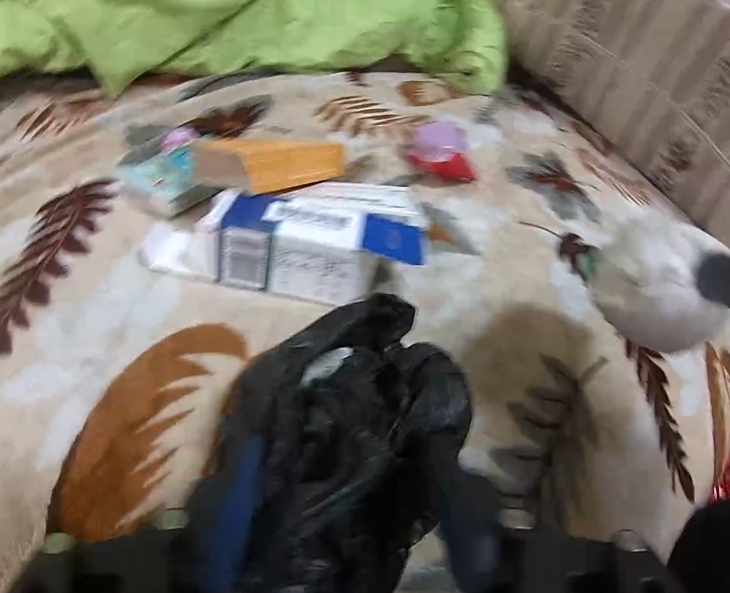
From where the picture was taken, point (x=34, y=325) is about 14.9 centimetres away.
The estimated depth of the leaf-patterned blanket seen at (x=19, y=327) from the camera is 14.5 centimetres.
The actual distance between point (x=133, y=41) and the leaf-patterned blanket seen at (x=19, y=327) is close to 38.4 centimetres.
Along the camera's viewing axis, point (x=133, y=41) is 34.1 centimetres out.
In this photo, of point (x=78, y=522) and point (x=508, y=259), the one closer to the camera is point (x=78, y=522).
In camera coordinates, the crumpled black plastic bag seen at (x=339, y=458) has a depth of 10.1 centimetres.
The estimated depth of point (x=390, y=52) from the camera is 57.2 centimetres.
